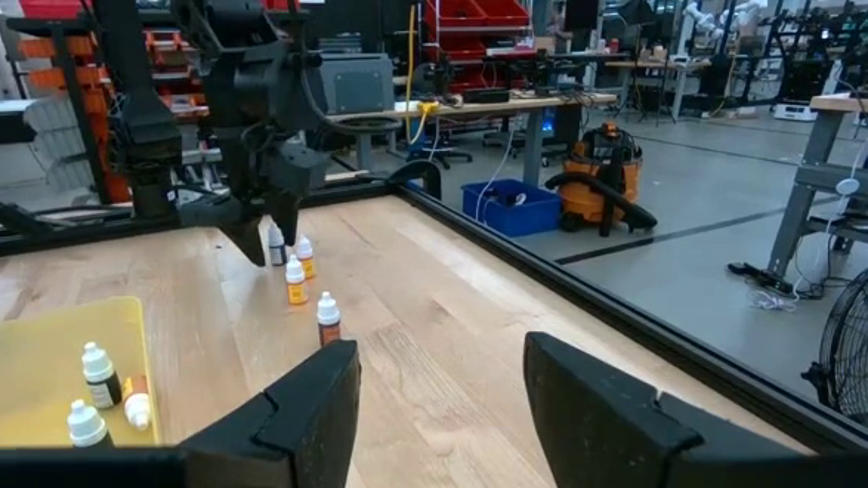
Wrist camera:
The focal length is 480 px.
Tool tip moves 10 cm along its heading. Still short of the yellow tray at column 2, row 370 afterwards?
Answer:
yes
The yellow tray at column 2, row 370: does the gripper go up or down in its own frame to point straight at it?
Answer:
down
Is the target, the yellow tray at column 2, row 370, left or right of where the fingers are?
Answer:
left
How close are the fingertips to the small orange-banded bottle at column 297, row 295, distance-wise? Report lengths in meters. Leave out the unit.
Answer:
0.373
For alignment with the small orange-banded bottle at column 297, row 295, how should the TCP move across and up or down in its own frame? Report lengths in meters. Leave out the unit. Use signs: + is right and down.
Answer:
(-0.107, 0.133)
